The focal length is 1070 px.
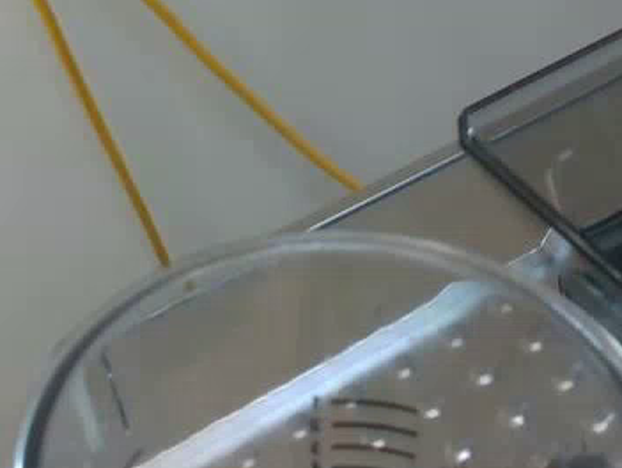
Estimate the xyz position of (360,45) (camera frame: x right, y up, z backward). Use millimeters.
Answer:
(47, 180, -1046)

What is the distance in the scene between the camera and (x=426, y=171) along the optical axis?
35.4cm

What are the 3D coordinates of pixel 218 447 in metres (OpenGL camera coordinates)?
(-0.010, -0.023, -0.113)

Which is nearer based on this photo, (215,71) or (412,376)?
(412,376)

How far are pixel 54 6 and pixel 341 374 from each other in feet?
2.774

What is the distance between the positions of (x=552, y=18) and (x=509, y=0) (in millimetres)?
59

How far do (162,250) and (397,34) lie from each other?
310 millimetres

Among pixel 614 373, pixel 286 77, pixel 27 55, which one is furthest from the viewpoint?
pixel 286 77

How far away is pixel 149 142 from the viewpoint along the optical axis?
99.8 centimetres

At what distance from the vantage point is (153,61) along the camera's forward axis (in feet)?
3.146

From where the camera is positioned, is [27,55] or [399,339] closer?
[399,339]

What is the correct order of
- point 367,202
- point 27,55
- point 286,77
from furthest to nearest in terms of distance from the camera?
point 286,77 > point 27,55 > point 367,202

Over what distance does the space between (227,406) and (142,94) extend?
0.881m

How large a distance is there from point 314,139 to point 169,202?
0.519 feet

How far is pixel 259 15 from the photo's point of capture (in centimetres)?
98.8

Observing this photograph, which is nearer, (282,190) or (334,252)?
(334,252)

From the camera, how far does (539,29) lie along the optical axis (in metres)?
1.123

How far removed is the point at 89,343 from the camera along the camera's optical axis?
100 millimetres

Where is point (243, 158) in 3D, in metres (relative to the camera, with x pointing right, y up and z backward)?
(-0.066, 0.073, -1.052)

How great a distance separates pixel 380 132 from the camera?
3.620ft

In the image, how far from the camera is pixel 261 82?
1.021 m

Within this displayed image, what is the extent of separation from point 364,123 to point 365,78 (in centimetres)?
4.8

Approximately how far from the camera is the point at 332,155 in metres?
1.094
